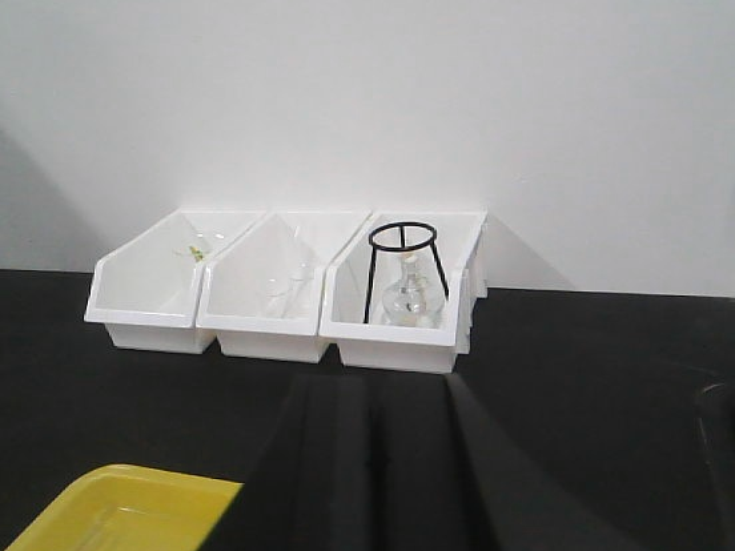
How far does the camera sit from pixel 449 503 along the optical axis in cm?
8.5

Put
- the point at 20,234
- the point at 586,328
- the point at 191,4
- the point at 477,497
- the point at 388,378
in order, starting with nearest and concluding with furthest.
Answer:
the point at 477,497 → the point at 388,378 → the point at 586,328 → the point at 191,4 → the point at 20,234

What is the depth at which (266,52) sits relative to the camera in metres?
0.847

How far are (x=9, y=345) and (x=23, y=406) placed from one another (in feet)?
0.576

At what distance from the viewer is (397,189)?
0.882 meters

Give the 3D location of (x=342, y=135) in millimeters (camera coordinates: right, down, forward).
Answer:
(-33, -188, 869)

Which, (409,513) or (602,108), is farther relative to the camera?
(602,108)

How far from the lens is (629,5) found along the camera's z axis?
2.307 ft

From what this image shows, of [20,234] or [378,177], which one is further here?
[20,234]

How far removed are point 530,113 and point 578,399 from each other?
34.2 centimetres

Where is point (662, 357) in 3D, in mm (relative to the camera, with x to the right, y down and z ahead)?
(320, 89, 717)

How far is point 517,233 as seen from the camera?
2.821 ft

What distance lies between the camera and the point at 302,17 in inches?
32.02

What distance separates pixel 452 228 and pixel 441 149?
104mm

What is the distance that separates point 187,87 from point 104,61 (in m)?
0.131

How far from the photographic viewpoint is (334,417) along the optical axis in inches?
3.92

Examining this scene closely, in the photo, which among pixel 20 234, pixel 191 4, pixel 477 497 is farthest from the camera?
pixel 20 234

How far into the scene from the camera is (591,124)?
2.525ft

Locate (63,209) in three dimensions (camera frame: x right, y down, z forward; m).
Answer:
(-0.493, -0.107, 1.072)

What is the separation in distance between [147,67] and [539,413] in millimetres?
689

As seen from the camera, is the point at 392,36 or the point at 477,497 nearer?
the point at 477,497

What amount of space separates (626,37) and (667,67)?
2.20 inches

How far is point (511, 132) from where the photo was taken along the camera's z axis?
80.1 cm
